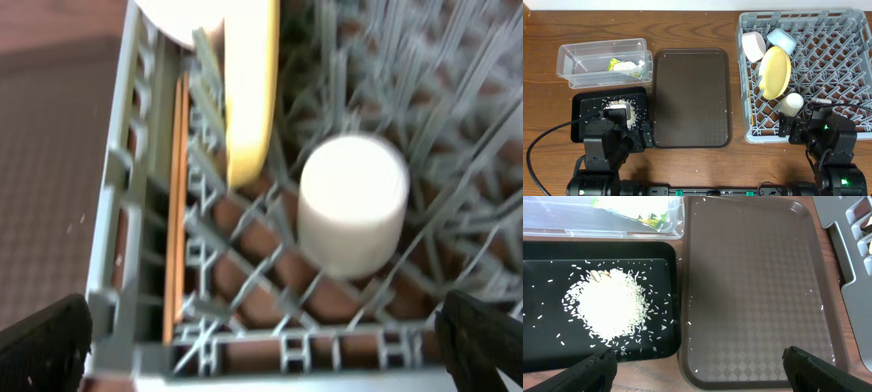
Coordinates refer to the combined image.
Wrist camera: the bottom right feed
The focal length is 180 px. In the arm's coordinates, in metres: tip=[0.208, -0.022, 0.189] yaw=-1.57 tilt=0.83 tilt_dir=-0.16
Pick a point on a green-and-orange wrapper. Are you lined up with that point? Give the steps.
Green-and-orange wrapper: at (651, 211)
Where the gripper would land if it went straight down: (675, 359)
Offset right in the picture ≈ -0.060 m
Offset up in the picture ≈ 0.250 m
Picture right, in the arm's axes = (cos(yaw), sin(yaw)) = (cos(-1.57), sin(-1.57)) = (0.001, -1.000)
Picture up, in the arm's axes = (-sin(yaw), cos(yaw)) = (1.000, 0.001)
Move = offset right * picture right + offset up * picture up = -0.060 * (0.001, -1.000) + 0.250 * (1.000, 0.001) = (0.250, 0.060) m
Goal = tip + move = (0.208, -0.022) + (0.250, 0.060) = (0.458, 0.038) m
Length of the move = sqrt(0.250^2 + 0.060^2) = 0.257 m
Lined up (within 0.02 m)? 0.257 >= 0.02, so no
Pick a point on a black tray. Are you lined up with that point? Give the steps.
Black tray: at (545, 267)
Where the gripper would land if it went straight down: (675, 359)
Offset right in the picture ≈ -0.223 m
Offset up in the picture ≈ 0.140 m
Picture right, in the arm's axes = (cos(yaw), sin(yaw)) = (cos(-1.57), sin(-1.57)) = (0.001, -1.000)
Picture up, in the arm's axes = (-sin(yaw), cos(yaw)) = (1.000, 0.001)
Move = offset right * picture right + offset up * picture up = -0.223 * (0.001, -1.000) + 0.140 * (1.000, 0.001) = (0.140, 0.223) m
Goal = tip + move = (0.208, -0.022) + (0.140, 0.223) = (0.348, 0.201) m
Length of the move = sqrt(0.140^2 + 0.223^2) = 0.263 m
Lined up (within 0.02 m)? 0.263 >= 0.02, so no
